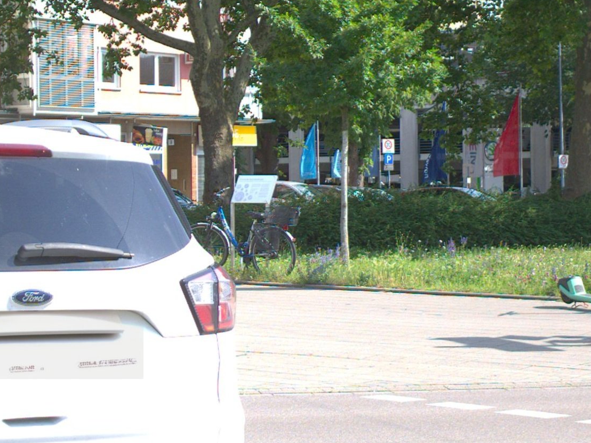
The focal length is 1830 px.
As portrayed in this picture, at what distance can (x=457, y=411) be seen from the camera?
1227 cm

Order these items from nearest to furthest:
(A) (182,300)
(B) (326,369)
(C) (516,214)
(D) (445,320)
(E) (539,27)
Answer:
(A) (182,300)
(B) (326,369)
(D) (445,320)
(C) (516,214)
(E) (539,27)

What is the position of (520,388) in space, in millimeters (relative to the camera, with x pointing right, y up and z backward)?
(1709, -1259, -13916)

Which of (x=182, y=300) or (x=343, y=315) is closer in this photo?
(x=182, y=300)

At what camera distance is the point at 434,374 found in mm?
14868

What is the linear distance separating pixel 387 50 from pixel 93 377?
68.8 ft

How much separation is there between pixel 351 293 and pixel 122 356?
657 inches

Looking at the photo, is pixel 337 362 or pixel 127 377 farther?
pixel 337 362

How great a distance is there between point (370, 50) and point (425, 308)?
19.8 feet

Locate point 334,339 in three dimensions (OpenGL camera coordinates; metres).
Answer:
(0.37, -1.11, -17.32)

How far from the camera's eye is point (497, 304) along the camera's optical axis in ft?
68.0

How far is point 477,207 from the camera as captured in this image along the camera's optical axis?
124 ft

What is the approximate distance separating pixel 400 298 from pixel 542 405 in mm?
8558

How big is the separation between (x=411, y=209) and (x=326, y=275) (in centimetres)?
1445

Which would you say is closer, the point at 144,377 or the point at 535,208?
the point at 144,377

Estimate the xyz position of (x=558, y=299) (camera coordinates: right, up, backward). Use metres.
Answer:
(3.04, -0.90, -21.18)

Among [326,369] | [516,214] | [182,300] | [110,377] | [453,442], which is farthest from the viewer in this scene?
[516,214]

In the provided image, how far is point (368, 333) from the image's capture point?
17.8 meters

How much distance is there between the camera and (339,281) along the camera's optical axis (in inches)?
912

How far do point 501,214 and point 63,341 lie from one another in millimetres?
32976

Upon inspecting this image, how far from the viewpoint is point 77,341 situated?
5153 mm

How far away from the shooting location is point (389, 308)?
20001 millimetres

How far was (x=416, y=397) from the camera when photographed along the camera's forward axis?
13196 mm
